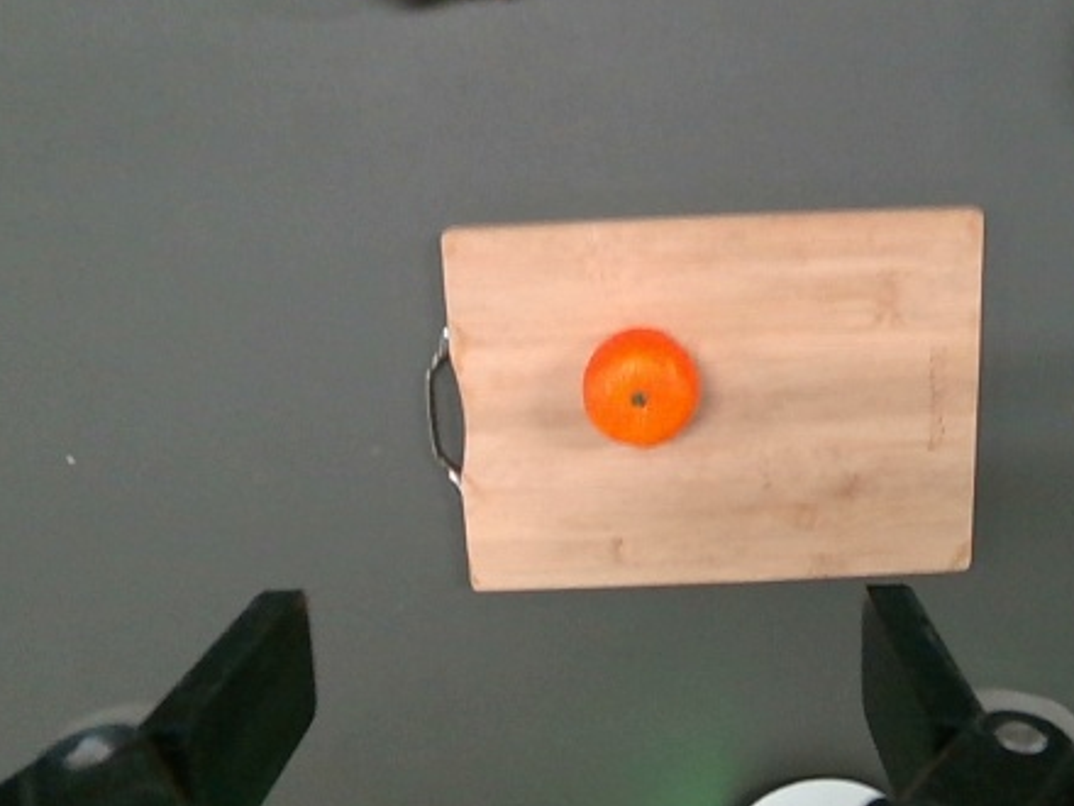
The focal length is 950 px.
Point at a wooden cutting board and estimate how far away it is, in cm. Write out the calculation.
Position in the image: (828, 323)
Edges: (466, 410), (975, 389)
Size in pixels = sqrt((975 - 466)^2 + (410 - 389)^2) = 509 px
True size ≈ 32.2 cm
Distance = focal length * true size / size in pixels = 950 * 32.2 / 509 = 60.1 cm
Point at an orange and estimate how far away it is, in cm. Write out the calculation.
Position in the image: (638, 379)
Edges: (641, 328), (641, 445)
Size in pixels = 445 - 328 = 117 px
True size ≈ 6.9 cm
Distance = focal length * true size / size in pixels = 950 * 6.9 / 117 = 56.0 cm
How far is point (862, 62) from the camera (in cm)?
56.9
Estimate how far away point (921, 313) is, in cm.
58.7
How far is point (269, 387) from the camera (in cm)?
60.5
